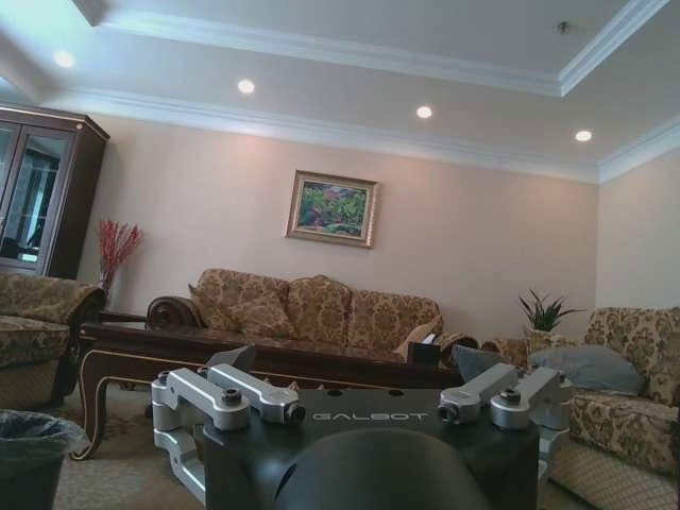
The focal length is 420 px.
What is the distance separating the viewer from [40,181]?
3.39m

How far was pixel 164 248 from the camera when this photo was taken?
3.70 metres

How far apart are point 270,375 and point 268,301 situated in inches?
66.96

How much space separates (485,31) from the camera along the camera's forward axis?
2.67 meters

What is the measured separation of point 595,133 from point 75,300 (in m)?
4.03

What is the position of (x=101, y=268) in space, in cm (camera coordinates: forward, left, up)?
(346.0, 195.3, -8.2)

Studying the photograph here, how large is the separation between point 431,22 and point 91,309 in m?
2.72

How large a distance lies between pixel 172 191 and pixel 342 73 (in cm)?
184.6

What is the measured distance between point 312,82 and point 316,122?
0.64 meters

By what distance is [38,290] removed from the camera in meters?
2.19

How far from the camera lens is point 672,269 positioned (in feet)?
9.99

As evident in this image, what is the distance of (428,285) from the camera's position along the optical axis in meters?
3.76

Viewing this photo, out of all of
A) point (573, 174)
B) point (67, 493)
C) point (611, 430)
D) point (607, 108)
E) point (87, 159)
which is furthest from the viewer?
point (573, 174)

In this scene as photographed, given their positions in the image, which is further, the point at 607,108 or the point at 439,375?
the point at 607,108

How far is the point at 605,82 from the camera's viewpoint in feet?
9.29

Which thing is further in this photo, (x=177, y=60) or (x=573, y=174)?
(x=573, y=174)

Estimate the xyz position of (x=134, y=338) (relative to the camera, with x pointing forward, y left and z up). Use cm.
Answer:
(158.5, 76.7, -30.7)

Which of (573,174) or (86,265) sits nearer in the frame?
(86,265)

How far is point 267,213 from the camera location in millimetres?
3797

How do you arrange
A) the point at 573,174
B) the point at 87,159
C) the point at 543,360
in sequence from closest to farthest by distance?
1. the point at 543,360
2. the point at 87,159
3. the point at 573,174

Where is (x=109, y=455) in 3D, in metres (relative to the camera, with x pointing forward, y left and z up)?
(1.616, 0.882, -0.775)

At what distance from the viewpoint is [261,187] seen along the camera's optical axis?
3.83 m

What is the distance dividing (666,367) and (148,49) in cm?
389.0
